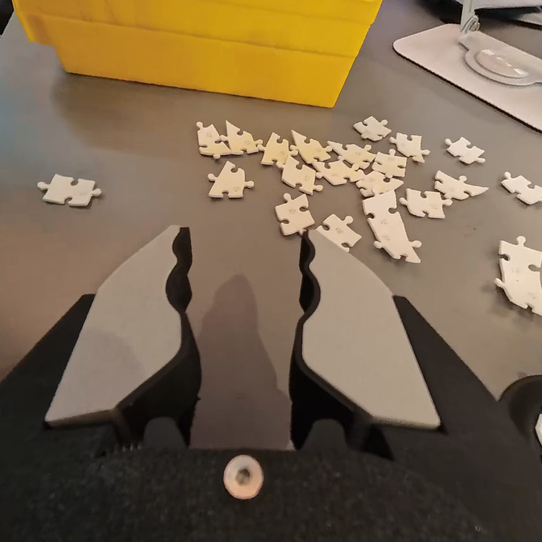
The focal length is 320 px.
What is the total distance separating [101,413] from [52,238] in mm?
177

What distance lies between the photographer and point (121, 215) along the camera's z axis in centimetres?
21.0

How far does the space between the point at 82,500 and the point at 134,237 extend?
179 mm

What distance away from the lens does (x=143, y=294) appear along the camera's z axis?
0.288 feet

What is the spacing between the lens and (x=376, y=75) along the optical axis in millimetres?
364

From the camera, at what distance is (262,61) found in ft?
0.89

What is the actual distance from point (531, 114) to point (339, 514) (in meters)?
0.45

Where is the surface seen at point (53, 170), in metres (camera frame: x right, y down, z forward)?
(-0.163, -0.076, 0.221)

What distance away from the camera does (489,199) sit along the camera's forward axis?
0.902 ft

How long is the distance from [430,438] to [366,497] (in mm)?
20

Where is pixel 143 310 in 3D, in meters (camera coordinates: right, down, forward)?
(-0.035, 0.010, 0.083)

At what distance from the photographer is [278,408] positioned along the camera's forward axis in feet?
0.54

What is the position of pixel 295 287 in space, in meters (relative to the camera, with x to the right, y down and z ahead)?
(0.014, 0.009, 0.202)

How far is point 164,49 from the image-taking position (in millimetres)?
263

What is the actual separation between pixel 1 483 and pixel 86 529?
19mm

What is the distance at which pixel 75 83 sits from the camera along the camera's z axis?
0.28 metres

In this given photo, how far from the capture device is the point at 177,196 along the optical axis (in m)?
0.23
